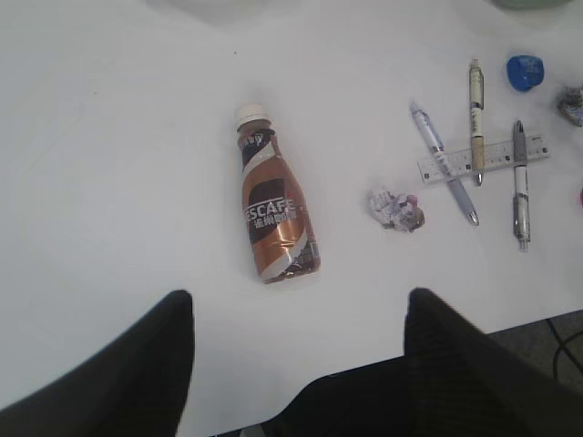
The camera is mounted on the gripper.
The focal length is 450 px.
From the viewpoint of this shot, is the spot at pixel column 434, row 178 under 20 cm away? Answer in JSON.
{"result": false}
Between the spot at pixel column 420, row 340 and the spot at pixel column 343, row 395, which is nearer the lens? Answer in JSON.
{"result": "spot at pixel column 420, row 340"}
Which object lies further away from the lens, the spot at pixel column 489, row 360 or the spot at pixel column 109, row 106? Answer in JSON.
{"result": "spot at pixel column 109, row 106"}
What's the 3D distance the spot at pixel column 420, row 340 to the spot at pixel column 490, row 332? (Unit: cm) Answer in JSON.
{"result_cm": 42.2}
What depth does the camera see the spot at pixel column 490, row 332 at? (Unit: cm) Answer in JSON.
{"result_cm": 47.6}
